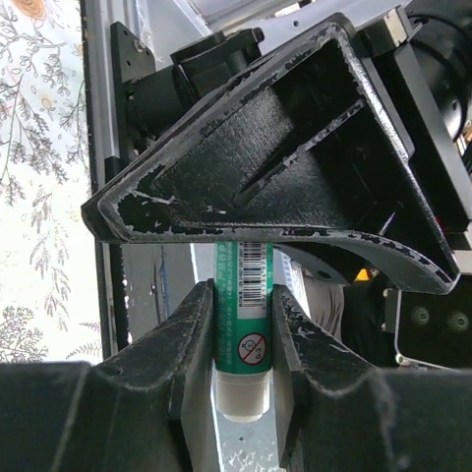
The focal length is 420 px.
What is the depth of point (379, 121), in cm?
12.7
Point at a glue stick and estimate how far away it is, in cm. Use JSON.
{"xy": [242, 258], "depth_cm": 13.1}
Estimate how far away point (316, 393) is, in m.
0.058
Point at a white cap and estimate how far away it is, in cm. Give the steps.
Pixel: (242, 390)
Edges: (241, 422), (242, 375)
Size in the image = sqrt((242 - 241)**2 + (422 - 375)**2) = 47 px
True size ~ 1.5 cm
Distance from the camera = focal length * true size / size in the image = 420 * 1.5 / 47 = 13.4 cm
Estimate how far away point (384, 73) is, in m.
0.135
